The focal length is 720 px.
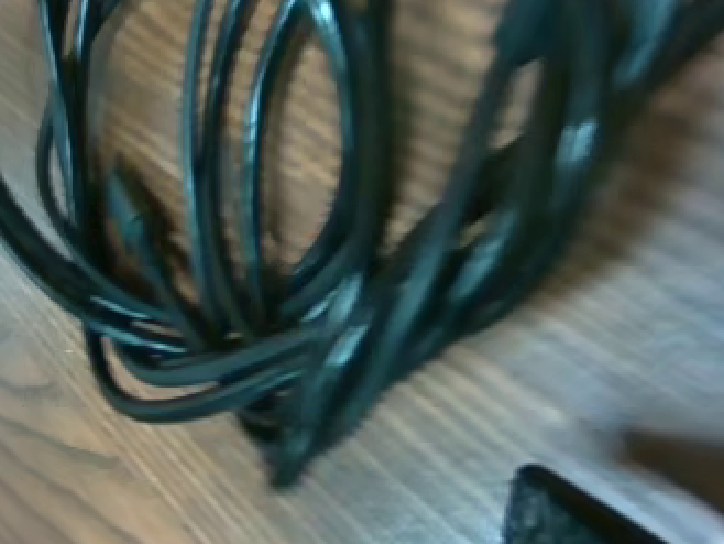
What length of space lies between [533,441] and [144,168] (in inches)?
4.29

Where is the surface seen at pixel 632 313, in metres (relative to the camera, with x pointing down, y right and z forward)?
(0.006, 0.040, 0.117)

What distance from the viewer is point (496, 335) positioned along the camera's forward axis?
128mm

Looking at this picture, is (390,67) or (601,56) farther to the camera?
(390,67)

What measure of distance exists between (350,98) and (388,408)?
0.059 metres

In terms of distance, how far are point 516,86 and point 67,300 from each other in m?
0.109

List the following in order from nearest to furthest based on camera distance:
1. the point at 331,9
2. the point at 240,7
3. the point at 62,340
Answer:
the point at 331,9
the point at 240,7
the point at 62,340

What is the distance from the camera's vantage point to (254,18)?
0.501ft

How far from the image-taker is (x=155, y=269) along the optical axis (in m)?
0.160

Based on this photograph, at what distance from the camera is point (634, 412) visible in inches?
4.65

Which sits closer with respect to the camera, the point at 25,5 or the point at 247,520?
the point at 247,520

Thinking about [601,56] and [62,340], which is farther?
[62,340]

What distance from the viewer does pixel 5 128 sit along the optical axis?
20.7 cm

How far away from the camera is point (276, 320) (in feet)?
0.479

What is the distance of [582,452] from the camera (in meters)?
0.122

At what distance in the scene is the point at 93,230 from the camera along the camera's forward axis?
0.177 m

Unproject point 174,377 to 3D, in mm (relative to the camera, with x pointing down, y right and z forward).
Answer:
(22, -38, 142)

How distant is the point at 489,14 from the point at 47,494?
177mm

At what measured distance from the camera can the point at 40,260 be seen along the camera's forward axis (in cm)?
16.6

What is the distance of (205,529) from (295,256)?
0.231 ft

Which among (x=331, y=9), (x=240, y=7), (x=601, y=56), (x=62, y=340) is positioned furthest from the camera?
(x=62, y=340)

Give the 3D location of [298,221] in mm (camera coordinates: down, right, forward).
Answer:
(-11, -14, 149)
